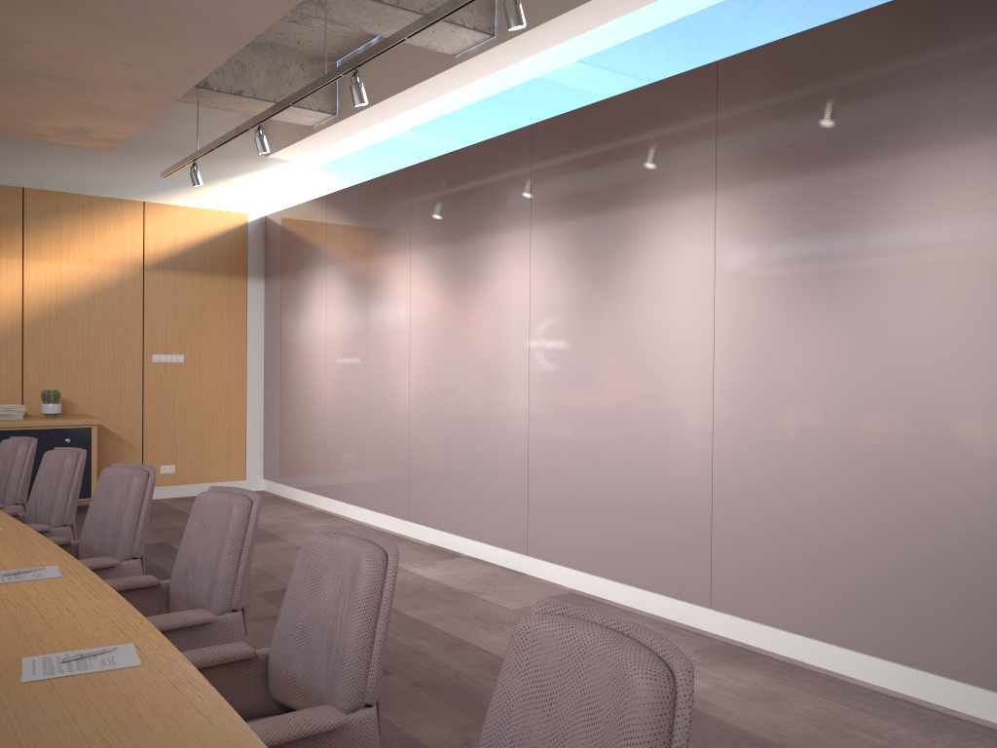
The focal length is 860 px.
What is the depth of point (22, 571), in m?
2.704
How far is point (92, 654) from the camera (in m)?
1.945
